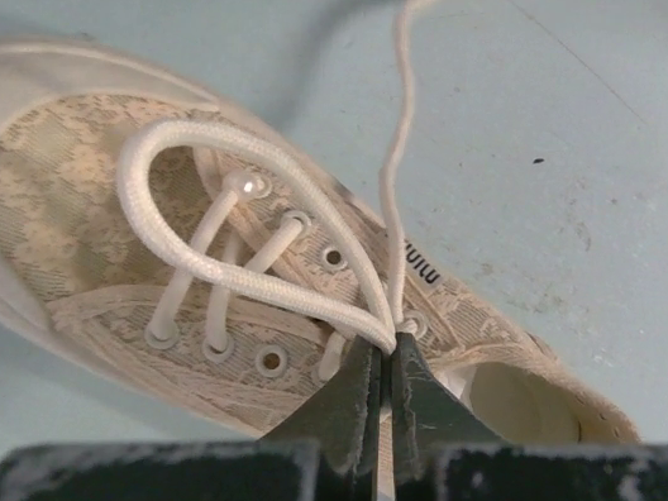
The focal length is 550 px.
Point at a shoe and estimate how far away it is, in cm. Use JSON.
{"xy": [8, 129], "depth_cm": 13.9}
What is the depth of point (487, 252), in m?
0.247
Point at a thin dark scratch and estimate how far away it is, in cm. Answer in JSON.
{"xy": [525, 13], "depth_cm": 25.8}
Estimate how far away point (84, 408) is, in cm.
18.7
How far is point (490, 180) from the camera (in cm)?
24.8
